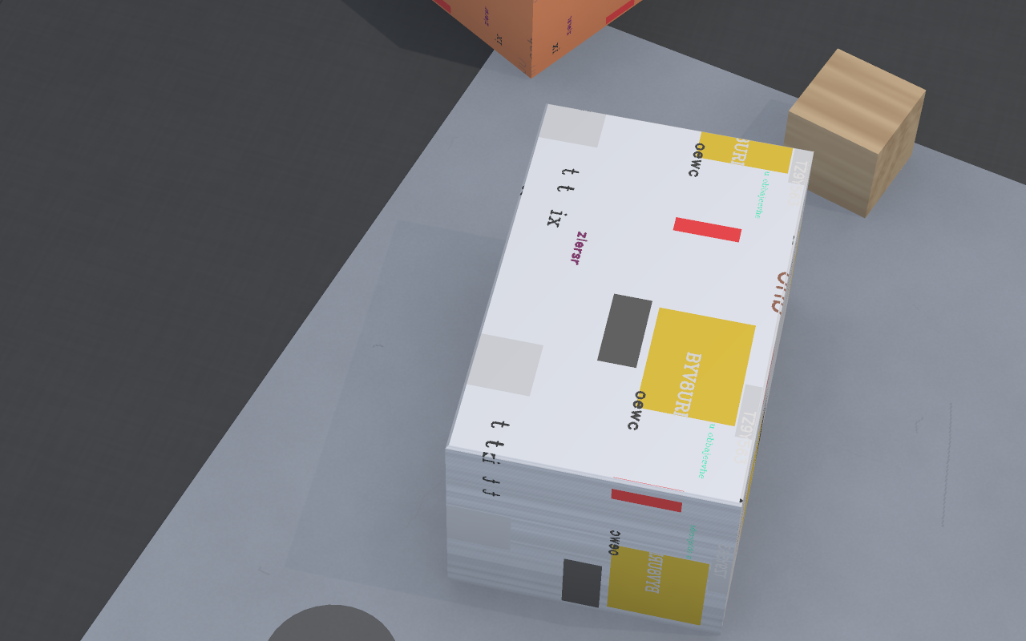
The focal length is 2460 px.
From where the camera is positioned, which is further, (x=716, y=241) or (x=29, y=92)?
(x=29, y=92)

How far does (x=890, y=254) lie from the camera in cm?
75.4

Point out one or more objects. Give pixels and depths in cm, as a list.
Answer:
- box (625, 368): 64.4 cm

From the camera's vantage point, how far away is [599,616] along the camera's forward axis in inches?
26.68

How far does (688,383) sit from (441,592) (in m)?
0.097

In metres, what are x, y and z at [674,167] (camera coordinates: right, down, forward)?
(0.045, -0.043, 0.684)

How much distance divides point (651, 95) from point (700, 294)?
147 mm

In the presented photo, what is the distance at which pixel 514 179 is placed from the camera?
2.523ft

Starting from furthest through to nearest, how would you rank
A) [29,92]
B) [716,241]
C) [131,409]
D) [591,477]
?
[29,92] > [131,409] > [716,241] > [591,477]

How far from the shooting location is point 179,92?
790 millimetres

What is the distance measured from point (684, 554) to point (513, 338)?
7.3 centimetres

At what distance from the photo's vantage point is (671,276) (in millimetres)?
662

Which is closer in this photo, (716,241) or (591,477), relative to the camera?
(591,477)

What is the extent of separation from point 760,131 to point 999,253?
0.281 feet

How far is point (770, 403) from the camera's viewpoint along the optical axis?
72.0 centimetres

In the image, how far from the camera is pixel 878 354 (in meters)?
0.731

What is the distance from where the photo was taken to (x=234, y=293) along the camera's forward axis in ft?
2.436

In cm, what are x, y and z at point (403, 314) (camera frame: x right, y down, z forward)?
(-3.3, -0.2, 73.8)
